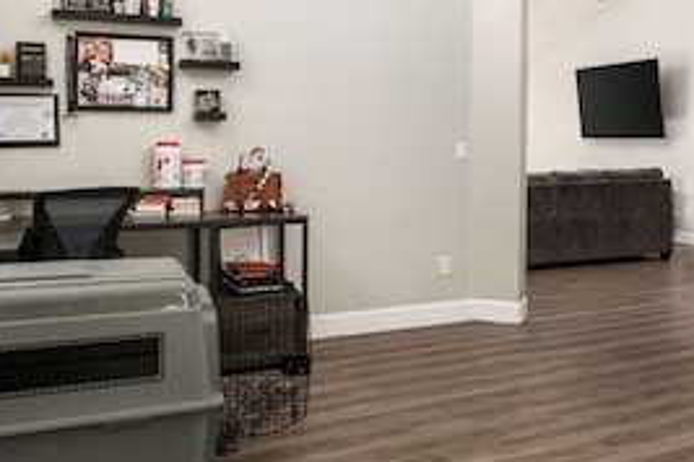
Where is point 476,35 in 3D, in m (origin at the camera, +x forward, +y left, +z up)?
(5.11, -0.82, 1.23)

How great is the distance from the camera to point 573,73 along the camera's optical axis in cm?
1106

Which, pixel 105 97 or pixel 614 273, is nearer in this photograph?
pixel 105 97

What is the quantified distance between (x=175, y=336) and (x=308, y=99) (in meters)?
2.45

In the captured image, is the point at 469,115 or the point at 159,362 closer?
the point at 159,362

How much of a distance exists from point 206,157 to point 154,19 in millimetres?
752

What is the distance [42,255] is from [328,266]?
187cm

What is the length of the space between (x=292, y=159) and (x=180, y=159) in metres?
0.63

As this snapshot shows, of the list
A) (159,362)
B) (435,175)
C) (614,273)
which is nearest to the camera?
(159,362)

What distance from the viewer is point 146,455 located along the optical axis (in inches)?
103

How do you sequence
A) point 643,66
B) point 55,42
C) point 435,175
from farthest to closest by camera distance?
point 643,66
point 435,175
point 55,42

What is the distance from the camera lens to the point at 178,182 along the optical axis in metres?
4.43

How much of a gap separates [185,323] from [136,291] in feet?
0.55

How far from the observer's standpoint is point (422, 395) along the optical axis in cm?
384

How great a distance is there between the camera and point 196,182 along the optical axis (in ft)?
14.7

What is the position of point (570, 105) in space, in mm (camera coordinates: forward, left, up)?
(11086, -3069, 1729)

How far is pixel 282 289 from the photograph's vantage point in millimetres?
4163

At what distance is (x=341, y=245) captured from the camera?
16.2 feet

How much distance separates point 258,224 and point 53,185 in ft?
3.27

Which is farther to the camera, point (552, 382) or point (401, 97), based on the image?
point (401, 97)

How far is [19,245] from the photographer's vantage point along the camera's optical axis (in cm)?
322

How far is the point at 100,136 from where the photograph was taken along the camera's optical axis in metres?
4.39

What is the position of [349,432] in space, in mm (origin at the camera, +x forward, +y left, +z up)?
(3416, -28, -782)
